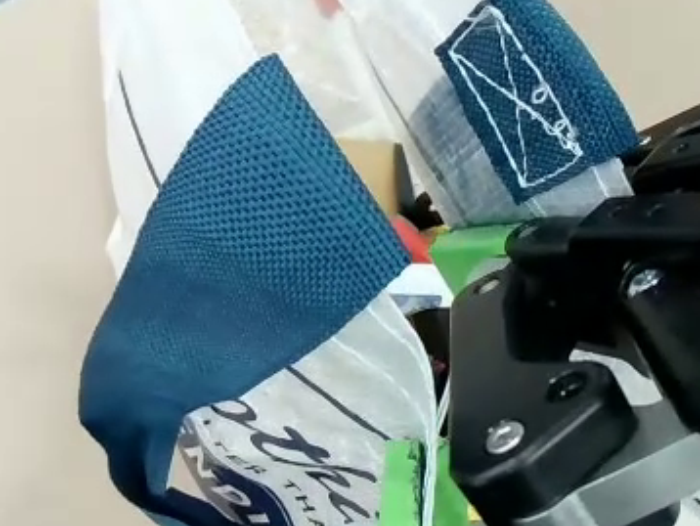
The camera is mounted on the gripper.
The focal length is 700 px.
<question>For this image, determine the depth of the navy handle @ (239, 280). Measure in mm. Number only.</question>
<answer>121</answer>
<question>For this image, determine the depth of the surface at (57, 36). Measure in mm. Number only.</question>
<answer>401</answer>
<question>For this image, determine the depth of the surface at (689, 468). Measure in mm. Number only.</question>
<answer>68</answer>
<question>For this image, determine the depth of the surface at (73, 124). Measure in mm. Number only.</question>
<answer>397</answer>
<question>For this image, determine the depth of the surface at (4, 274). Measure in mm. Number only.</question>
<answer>380</answer>
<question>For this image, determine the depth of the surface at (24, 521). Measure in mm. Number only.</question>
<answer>363</answer>
